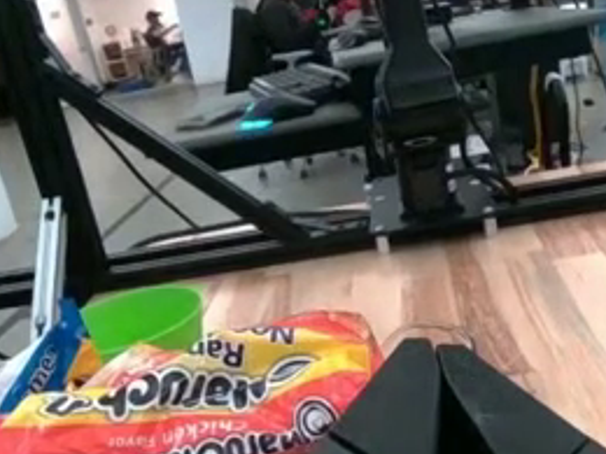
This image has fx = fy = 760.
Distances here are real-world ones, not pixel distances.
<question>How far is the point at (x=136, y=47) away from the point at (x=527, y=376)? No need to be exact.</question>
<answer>198 in.</answer>
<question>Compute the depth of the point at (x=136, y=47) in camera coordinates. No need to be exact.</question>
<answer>203 in.</answer>
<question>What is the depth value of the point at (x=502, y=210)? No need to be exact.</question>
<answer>29 in.</answer>
